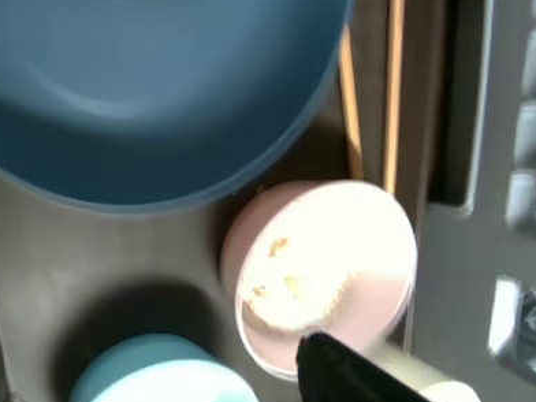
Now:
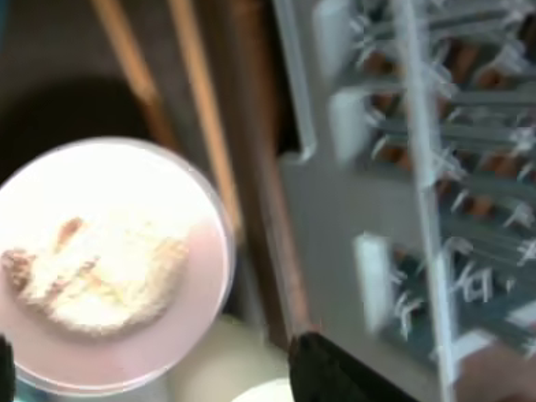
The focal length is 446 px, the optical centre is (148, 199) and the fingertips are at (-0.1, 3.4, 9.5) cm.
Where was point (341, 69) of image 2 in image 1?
[528, 156]
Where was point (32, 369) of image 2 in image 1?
[253, 351]
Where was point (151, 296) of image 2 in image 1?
[324, 308]
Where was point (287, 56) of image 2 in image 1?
[473, 134]
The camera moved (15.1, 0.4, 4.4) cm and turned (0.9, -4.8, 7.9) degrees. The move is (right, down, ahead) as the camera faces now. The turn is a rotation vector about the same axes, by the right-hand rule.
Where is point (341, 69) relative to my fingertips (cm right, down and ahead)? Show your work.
In image 1: (528, 156)
Lens distortion: small
Corrected for the turn = (528, 156) rotated by (-0.9, 4.8, -7.9) degrees = (586, 101)
Disparity in x = 586 - 341 = 245 px
Pixels from centre = 586 - 148 = 438 px
Depth = (focal length × move right - pixels from centre × move ahead) / disparity = (446 × 15.1 - 438 × 4.4) / 245 = (6734.6 - 1927.2) / 245 = 4807.4 / 245 = 19.6 cm
Right of the camera = (x - centre x) × depth / focal length = (341 - 148) × 19.6 / 446 = 8.5 cm
Down from the camera = (y - centre y) × depth / focal length = (69 - 199) × 19.6 / 446 = -5.7 cm
From the fingertips = (right, down, depth) - fingertips = (8.5, -5.7, 19.6) - (-0.1, 3.4, 9.5) = (8.6, -9.1, 10.1) cm
Between the fingers? no
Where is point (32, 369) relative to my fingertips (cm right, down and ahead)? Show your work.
In image 1: (253, 351)
Lens distortion: small
Corrected for the turn = (253, 351) rotated by (-0.9, 4.8, -7.9) degrees = (315, 344)
Disparity in x = 315 - 32 = 283 px
Pixels from centre = 315 - 148 = 167 px
Depth = (focal length × move right - pixels from centre × move ahead) / disparity = (446 × 15.1 - 167 × 4.4) / 283 = (6734.6 - 734.8) / 283 = 5999.8 / 283 = 21.2 cm
Right of the camera = (x - centre x) × depth / focal length = (32 - 148) × 21.2 / 446 = -5.5 cm
Down from the camera = (y - centre y) × depth / focal length = (369 - 199) × 21.2 / 446 = 8.1 cm
From the fingertips = (right, down, depth) - fingertips = (-5.5, 8.1, 21.2) - (-0.1, 3.4, 9.5) = (-5.4, 4.7, 11.7) cm
Between the fingers? no
